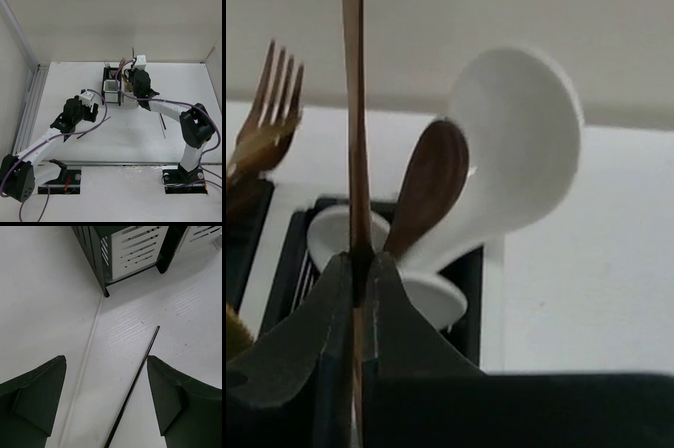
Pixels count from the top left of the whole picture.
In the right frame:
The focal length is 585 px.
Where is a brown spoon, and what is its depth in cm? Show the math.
Location: (428, 180)
Opposite edges: (410, 246), (455, 124)
Size in the image = √((455 − 410)² + (246 − 124)²) = 130 px
Physical size ≈ 5.6 cm
Distance from the camera = focal length × physical size ÷ size in the image = 585 × 5.6 ÷ 130 = 25.2 cm
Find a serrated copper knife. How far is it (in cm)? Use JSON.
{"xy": [355, 55], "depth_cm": 13.6}
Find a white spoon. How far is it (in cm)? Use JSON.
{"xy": [518, 150], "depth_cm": 22.1}
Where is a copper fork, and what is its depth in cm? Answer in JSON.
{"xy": [272, 99], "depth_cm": 25.3}
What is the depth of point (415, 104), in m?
0.484
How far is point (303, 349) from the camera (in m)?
0.086
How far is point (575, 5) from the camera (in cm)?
39.6
